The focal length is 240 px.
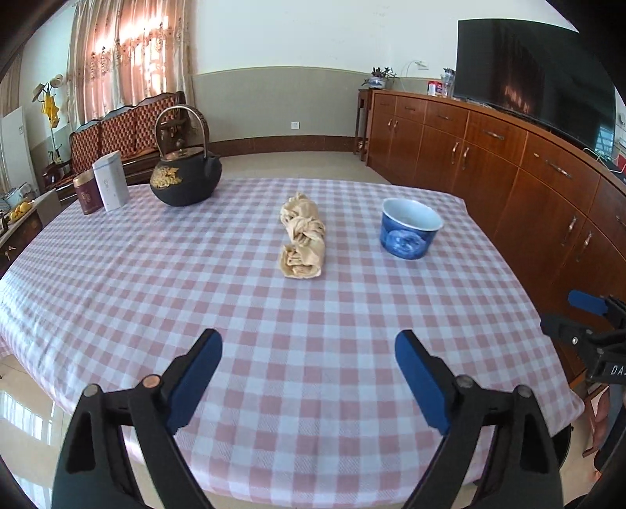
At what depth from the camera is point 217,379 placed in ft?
0.55

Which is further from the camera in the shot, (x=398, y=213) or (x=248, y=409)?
(x=398, y=213)

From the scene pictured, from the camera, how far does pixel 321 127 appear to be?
228.3 cm

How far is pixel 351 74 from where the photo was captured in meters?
1.88

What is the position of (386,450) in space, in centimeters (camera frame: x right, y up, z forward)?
(5.7, -12.9, 12.5)

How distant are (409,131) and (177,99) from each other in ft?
6.96

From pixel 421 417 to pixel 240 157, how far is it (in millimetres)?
2605

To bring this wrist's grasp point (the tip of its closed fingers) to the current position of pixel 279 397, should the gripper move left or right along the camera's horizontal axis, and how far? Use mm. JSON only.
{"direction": "left", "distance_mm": 19}

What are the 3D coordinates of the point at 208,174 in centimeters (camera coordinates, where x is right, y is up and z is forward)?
(-17.0, 16.1, 37.2)

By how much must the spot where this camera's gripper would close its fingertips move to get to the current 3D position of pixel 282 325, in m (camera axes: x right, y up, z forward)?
(-0.021, -0.019, 0.082)

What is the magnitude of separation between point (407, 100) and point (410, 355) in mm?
1810

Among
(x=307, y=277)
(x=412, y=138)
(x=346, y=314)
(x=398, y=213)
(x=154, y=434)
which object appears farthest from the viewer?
(x=412, y=138)

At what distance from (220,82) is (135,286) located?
2499 millimetres

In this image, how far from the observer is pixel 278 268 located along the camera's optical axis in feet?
0.90

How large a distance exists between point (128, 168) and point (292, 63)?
184.2 centimetres

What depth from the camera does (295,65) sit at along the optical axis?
1772mm

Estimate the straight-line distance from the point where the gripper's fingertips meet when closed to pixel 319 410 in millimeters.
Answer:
74

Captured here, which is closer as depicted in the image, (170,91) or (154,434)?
(154,434)

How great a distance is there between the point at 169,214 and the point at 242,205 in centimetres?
14.2

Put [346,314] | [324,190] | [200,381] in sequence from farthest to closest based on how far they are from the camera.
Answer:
[324,190] > [346,314] > [200,381]

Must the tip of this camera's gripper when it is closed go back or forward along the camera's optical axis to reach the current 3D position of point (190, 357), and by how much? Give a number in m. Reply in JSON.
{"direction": "back", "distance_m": 0.049}

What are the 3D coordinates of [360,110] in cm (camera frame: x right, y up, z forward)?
(57.6, 163.5, 207.3)

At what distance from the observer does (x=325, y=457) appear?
124 mm

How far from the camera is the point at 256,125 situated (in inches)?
84.83

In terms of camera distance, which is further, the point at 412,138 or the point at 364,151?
the point at 364,151

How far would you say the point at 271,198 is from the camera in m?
0.42

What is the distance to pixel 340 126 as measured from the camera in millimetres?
2291
